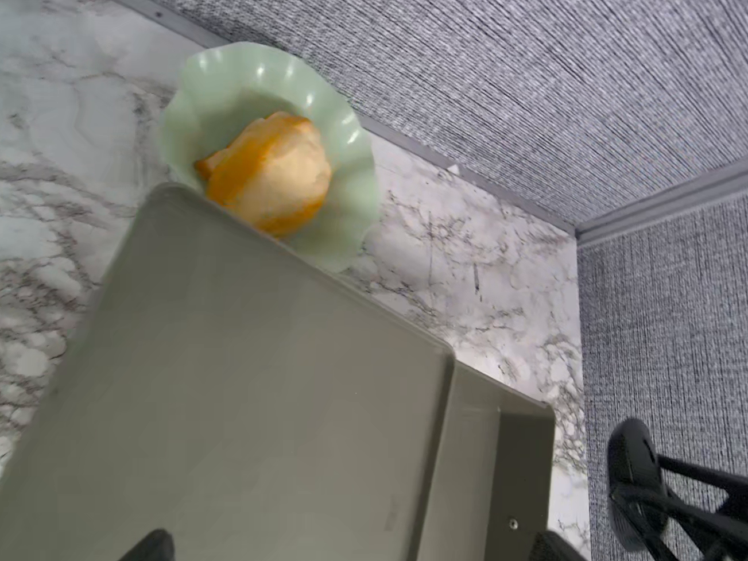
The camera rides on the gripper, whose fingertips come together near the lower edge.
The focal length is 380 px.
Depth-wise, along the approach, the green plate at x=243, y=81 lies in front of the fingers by 0.38m.
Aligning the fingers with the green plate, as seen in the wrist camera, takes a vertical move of 0.12m up.
